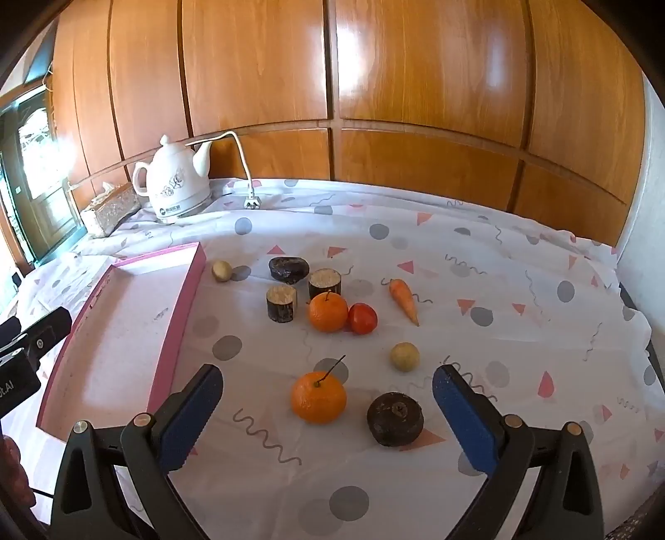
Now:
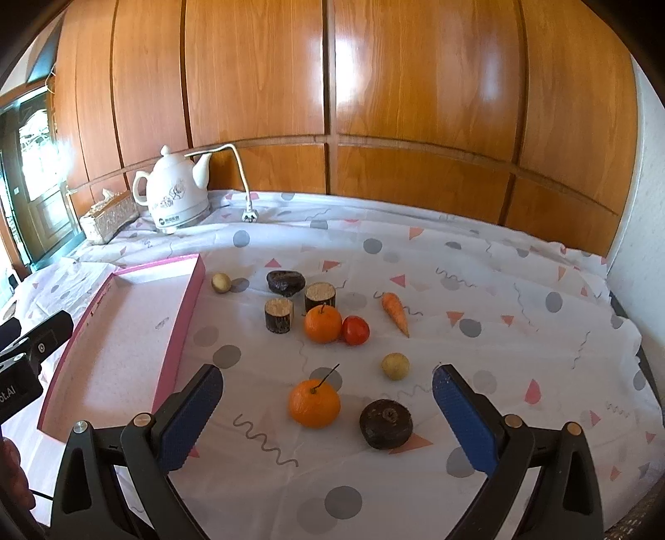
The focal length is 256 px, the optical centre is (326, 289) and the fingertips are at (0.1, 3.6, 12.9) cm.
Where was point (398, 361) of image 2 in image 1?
[407, 352]
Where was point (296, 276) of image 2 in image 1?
[299, 262]
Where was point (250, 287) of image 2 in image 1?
[252, 275]
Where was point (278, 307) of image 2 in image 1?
[280, 295]
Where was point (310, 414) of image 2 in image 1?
[314, 409]
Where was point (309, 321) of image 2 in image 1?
[313, 309]
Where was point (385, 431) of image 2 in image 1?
[395, 427]
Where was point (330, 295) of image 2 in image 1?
[335, 282]
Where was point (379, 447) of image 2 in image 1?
[388, 443]
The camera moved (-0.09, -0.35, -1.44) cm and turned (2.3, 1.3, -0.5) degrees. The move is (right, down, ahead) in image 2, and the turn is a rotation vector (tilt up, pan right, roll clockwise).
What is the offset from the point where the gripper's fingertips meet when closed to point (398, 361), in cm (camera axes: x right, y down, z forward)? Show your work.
Match in image 1: (407, 352)
Lens distortion: small
Corrected for the turn = (407, 352) rotated by (-2.3, -1.3, 0.5) degrees = (401, 363)
Shift in x = 401 − 398 = 3 px, too small to triangulate
Depth ≈ 22.2 cm
Right of the camera ≈ 6.6 cm
Down from the camera ≈ 6.6 cm
From the fingertips = (right, down, depth) − fingertips = (6.6, 6.6, 22.2) − (0.1, 3.6, 12.9) = (6.5, 3.0, 9.3) cm
If I closed now, would that point be between the fingertips? no
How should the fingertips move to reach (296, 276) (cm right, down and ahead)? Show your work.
Match in image 1: (299, 262)
Lens distortion: small
Corrected for the turn = (299, 262) rotated by (-2.3, -1.3, 0.5) degrees = (293, 272)
Shift in y = 272 − 276 = -4 px, too small to triangulate
Depth ≈ 31.1 cm
Right of the camera = (x − centre x) × depth / focal length = (296 − 326) × 31.1 / 256 = -3.6 cm
Down from the camera = (y − centre y) × depth / focal length = (276 − 289) × 31.1 / 256 = -1.6 cm
From the fingertips = (right, down, depth) − fingertips = (-3.6, -1.6, 31.1) − (0.1, 3.6, 12.9) = (-3.7, -5.2, 18.2) cm
If I closed now, would that point be between the fingertips? no
